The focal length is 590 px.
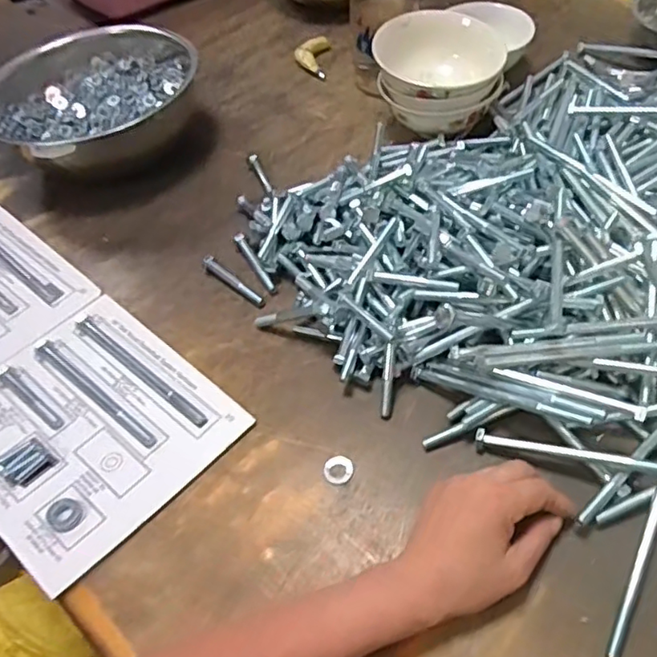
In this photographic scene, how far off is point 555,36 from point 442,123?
35.9cm

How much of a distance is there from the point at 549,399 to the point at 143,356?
0.365 metres

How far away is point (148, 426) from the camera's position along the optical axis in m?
0.507

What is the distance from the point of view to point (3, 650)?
2.813 ft

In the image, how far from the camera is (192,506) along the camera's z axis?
46.2cm

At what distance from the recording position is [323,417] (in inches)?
19.57

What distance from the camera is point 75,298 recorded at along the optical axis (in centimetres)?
61.9

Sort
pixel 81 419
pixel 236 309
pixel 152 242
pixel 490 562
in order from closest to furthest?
1. pixel 490 562
2. pixel 81 419
3. pixel 236 309
4. pixel 152 242

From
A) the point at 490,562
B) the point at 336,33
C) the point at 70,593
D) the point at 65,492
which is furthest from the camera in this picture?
the point at 336,33

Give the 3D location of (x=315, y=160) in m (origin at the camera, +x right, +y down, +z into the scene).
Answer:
(-0.013, -0.205, 0.744)

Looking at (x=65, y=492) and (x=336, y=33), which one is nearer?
(x=65, y=492)

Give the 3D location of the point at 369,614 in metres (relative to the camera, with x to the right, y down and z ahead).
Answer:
(0.025, 0.173, 0.345)

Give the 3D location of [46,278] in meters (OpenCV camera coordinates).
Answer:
(-0.287, -0.049, 0.648)

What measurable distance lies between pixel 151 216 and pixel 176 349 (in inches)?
8.44

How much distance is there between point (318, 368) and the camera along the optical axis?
534 millimetres

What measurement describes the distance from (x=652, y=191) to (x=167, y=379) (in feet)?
1.666

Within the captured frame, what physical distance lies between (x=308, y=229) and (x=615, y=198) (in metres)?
0.305

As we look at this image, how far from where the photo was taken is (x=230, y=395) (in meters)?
0.524

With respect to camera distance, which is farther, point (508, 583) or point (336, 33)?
point (336, 33)

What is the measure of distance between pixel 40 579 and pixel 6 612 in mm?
418

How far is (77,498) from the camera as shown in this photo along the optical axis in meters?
0.472

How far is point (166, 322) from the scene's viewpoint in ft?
1.961

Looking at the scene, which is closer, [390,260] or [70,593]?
[70,593]
